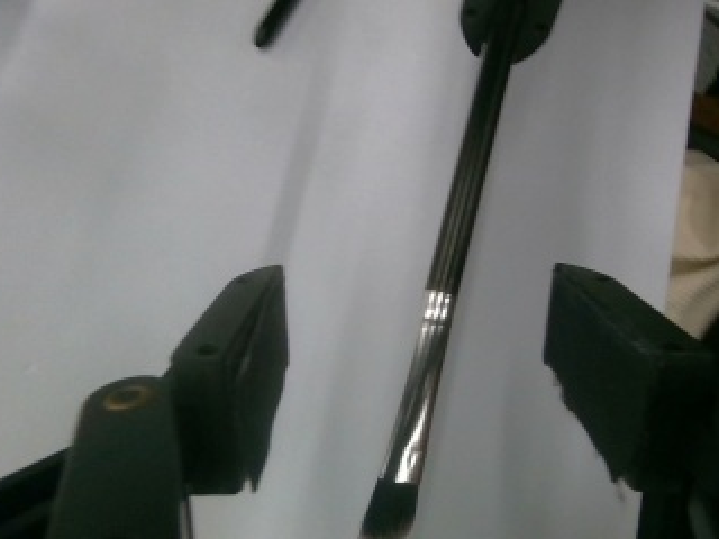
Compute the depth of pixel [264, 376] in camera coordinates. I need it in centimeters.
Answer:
Roughly 8.4 cm.
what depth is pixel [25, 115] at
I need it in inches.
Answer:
Roughly 7.4 in.
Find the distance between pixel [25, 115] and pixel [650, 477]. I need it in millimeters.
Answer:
Roughly 225 mm.
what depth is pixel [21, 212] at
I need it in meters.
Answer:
Roughly 0.179 m.
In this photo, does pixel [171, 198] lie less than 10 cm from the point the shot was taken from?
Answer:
No.
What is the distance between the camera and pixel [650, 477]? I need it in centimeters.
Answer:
Roughly 7.1 cm.
